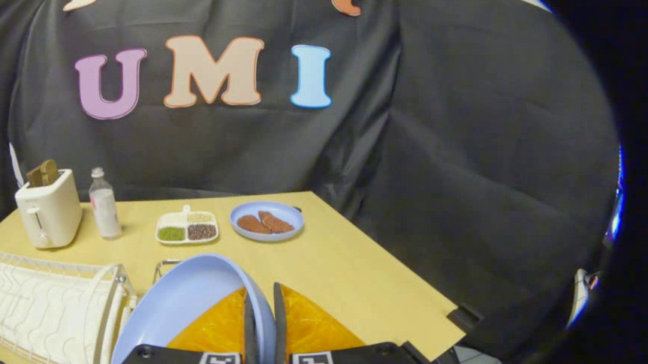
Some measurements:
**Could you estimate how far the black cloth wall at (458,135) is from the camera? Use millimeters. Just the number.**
823

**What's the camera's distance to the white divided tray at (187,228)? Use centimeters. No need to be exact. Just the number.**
53

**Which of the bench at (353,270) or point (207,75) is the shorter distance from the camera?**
bench at (353,270)

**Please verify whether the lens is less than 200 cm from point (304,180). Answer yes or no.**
Yes

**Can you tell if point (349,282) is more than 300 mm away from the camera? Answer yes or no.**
Yes

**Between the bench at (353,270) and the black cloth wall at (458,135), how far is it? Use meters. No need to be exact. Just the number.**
0.70

